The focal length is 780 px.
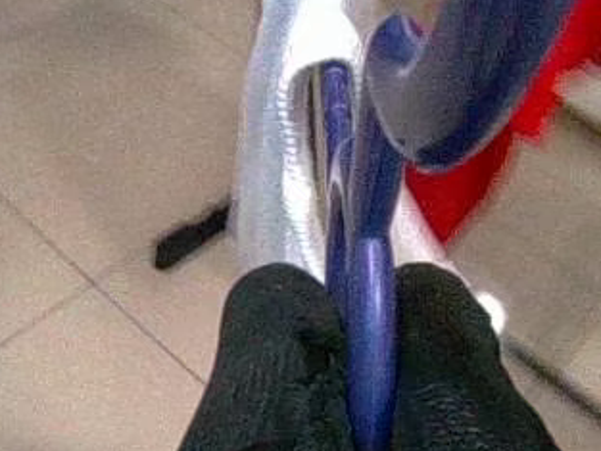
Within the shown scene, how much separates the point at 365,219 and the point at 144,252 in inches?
38.40

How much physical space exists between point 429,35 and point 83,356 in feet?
3.027

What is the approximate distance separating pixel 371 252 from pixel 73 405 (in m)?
0.869

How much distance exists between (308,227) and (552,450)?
0.204 ft

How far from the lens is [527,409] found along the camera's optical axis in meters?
0.073

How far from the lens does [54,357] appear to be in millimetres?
917

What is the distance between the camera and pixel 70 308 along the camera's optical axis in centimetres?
96.3

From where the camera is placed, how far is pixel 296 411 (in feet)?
0.215

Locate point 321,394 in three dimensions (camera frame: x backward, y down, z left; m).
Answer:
(-0.069, 0.015, -0.002)

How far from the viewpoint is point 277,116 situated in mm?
129

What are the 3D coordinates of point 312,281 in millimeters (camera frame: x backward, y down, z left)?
(-84, 6, -1)

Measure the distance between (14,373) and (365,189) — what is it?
90.1 centimetres

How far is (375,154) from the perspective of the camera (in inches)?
3.08

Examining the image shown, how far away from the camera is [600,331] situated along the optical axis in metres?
1.057

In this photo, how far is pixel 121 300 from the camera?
3.211 ft

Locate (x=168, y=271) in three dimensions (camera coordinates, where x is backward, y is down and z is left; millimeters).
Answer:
(-1017, 61, 174)

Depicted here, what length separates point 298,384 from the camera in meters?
0.069
